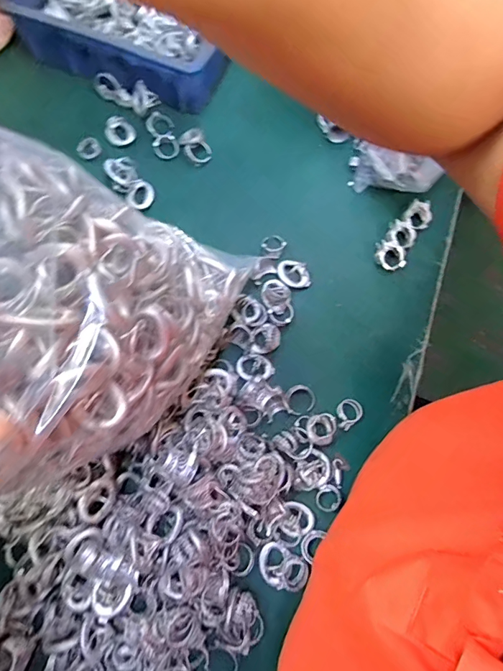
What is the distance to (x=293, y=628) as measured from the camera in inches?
10.43

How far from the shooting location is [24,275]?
19.8cm

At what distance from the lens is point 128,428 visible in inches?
10.82

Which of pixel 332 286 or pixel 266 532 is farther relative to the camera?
pixel 332 286

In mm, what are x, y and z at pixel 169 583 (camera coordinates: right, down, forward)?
(-65, 198, 332)

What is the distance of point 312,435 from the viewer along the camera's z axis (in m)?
0.379

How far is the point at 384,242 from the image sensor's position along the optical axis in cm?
44.2

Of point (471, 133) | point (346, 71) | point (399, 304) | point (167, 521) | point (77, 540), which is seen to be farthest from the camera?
point (399, 304)

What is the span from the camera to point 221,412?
37.6cm

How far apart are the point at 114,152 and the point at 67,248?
0.336 m

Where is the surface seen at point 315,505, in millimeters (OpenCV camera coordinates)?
(59, 156, 383)

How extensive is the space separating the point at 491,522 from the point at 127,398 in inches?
7.77

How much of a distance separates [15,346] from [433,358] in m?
1.093

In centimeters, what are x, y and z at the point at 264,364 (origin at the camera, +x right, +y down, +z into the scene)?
(1.3, 2.9, 41.5)

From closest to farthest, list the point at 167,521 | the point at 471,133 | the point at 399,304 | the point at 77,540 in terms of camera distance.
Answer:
the point at 471,133 → the point at 77,540 → the point at 167,521 → the point at 399,304

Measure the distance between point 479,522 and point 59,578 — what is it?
0.328 meters

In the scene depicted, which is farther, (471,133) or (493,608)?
(471,133)

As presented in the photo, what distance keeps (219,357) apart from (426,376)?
86.2 cm

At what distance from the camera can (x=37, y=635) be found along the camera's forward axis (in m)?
0.346

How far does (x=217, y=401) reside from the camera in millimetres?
376

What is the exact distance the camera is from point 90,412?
23.5 cm

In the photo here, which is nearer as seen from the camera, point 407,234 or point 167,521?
point 167,521

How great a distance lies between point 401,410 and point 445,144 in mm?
275
